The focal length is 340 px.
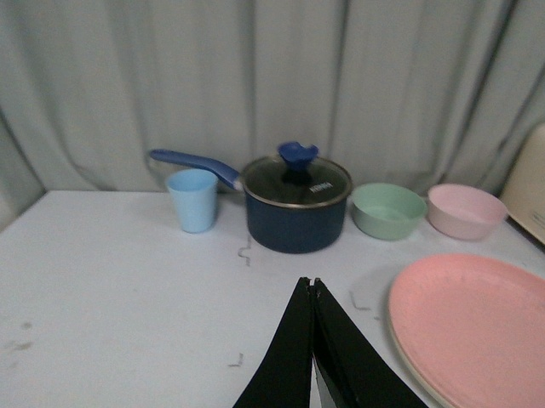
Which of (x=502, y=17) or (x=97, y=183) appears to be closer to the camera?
(x=502, y=17)

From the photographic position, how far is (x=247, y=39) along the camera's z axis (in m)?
0.47

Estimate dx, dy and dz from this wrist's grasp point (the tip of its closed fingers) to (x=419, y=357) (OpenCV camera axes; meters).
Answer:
(0.141, 0.130, 0.242)

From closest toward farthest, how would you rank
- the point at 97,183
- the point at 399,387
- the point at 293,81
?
the point at 399,387, the point at 293,81, the point at 97,183

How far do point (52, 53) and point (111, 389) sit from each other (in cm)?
46.1

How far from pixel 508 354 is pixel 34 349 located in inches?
20.14

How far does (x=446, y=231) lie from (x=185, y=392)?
46.0 centimetres

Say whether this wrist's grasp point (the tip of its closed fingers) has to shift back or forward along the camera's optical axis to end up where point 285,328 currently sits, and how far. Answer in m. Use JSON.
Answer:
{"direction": "back", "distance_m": 0.025}

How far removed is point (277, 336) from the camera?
7.4 cm

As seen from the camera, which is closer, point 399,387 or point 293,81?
point 399,387

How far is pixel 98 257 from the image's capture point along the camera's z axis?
19.76 inches

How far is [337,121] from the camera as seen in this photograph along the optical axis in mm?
544

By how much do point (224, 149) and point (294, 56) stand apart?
18.6cm

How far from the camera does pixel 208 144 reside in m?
0.57

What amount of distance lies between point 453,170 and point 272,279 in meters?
0.39

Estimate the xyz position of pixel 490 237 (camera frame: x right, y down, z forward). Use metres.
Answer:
(0.363, 0.048, 0.560)

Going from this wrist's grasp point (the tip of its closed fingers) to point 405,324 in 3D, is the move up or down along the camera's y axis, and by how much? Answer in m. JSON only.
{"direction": "down", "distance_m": 0.108}

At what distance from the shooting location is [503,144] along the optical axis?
1.865 ft

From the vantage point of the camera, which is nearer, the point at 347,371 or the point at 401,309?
the point at 347,371

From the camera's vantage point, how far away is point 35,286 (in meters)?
0.45

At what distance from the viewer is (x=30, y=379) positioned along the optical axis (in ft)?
1.12

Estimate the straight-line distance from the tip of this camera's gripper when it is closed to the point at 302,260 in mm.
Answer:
405

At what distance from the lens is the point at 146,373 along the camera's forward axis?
1.138ft

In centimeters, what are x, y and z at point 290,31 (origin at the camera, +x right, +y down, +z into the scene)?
(2.5, -24.2, 45.9)

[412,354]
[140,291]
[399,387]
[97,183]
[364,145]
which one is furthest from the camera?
[97,183]

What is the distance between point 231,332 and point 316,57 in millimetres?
386

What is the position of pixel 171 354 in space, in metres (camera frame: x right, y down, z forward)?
(-0.109, 0.158, 0.367)
